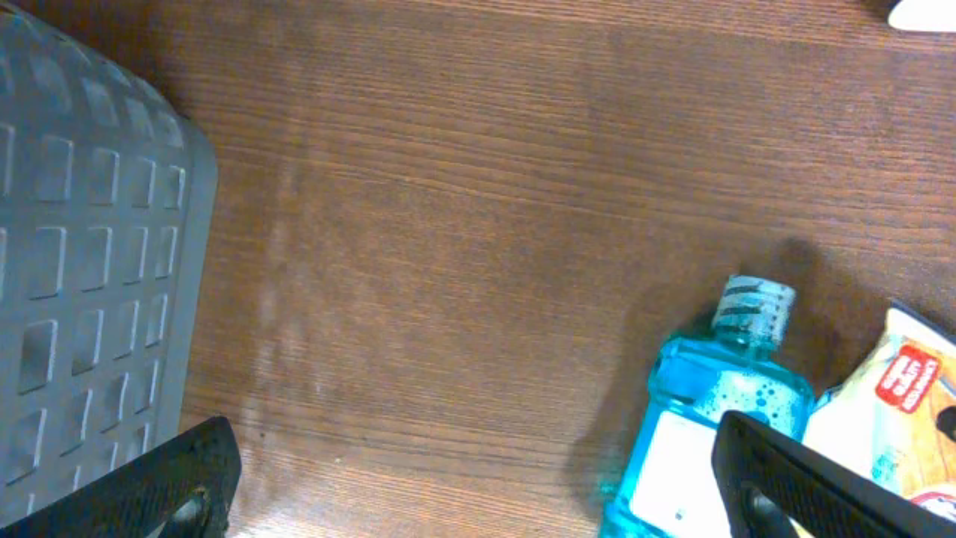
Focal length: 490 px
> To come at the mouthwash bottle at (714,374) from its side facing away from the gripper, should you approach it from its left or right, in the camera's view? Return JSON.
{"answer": "right"}
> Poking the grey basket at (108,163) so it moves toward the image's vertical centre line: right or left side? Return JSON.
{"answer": "left"}
